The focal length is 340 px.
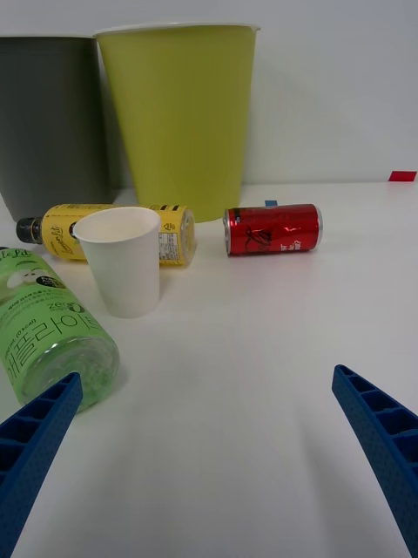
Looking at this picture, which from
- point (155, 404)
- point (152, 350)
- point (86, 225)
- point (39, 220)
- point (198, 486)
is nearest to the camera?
point (198, 486)

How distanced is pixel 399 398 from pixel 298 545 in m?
0.118

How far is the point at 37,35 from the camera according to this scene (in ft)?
1.219

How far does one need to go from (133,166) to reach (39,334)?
327 millimetres

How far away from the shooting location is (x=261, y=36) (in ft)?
1.650

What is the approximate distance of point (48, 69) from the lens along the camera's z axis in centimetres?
39.1

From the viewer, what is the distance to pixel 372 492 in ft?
0.584

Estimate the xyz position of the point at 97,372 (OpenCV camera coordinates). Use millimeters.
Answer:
(-72, 60, 221)

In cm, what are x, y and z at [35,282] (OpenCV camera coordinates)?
(-12.5, 0.2, 24.7)

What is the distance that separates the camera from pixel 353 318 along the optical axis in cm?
29.7

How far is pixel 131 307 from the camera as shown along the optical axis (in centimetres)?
30.2

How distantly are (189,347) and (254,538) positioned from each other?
0.453 feet

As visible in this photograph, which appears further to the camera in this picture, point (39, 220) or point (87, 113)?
point (87, 113)

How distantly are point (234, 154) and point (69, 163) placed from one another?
0.226 meters

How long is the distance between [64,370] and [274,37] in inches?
21.43

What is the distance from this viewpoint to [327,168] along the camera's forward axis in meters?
0.606

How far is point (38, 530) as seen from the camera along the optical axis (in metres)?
0.169

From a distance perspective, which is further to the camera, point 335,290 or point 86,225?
point 335,290

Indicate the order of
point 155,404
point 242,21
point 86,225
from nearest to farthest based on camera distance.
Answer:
point 155,404 < point 86,225 < point 242,21

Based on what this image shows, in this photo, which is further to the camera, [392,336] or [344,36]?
[344,36]

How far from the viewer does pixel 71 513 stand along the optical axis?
0.175 meters

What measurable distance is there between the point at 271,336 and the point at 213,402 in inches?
3.12

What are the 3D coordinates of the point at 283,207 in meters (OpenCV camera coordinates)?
(0.086, -0.082, 0.386)
